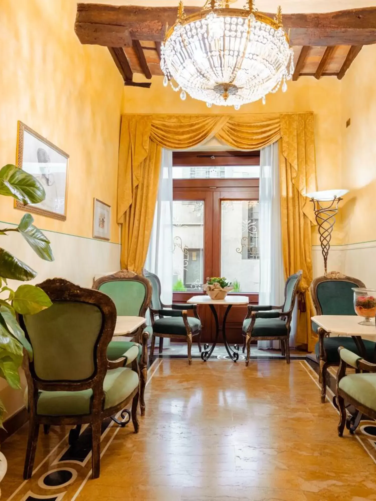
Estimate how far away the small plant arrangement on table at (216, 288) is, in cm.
423.8
